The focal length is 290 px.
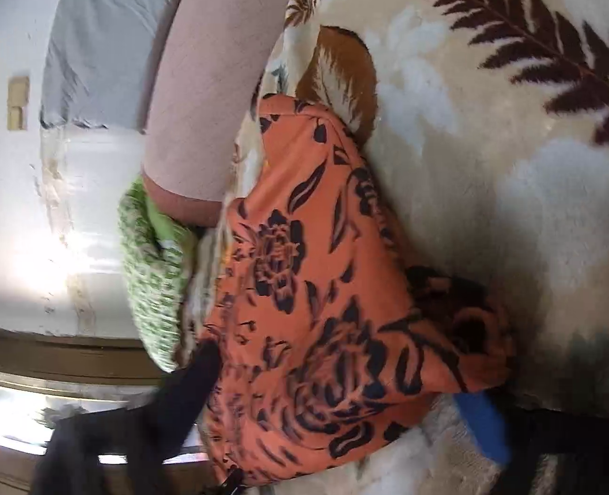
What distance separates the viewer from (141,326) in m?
0.69

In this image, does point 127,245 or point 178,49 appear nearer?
point 178,49

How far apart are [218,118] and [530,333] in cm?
49.8

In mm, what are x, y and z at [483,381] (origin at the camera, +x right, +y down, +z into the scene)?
(47, 36, 61)

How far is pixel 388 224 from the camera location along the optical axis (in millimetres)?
111

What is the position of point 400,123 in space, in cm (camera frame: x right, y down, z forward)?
(4.0, -5.4, 11.3)

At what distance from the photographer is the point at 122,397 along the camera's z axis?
99.4 centimetres

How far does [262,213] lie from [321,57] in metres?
0.13

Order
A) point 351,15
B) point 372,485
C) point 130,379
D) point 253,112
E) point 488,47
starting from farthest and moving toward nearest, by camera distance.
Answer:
point 130,379 → point 253,112 → point 351,15 → point 372,485 → point 488,47

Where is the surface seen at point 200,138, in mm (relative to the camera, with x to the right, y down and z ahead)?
(-186, -192, 466)

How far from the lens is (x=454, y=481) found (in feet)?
0.21

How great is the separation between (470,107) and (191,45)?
484 millimetres

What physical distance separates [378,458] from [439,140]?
13.3 cm

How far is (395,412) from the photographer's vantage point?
0.09 metres

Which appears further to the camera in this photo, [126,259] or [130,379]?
[130,379]

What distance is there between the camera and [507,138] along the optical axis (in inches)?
2.63

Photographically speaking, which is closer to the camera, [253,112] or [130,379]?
[253,112]

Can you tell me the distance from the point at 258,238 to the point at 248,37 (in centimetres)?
35.8

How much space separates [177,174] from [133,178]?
383 mm

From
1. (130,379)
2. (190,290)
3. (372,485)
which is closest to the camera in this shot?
(372,485)

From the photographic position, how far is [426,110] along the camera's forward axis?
0.324 ft

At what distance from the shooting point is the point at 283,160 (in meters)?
0.17

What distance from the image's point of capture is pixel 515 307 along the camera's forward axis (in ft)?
0.20
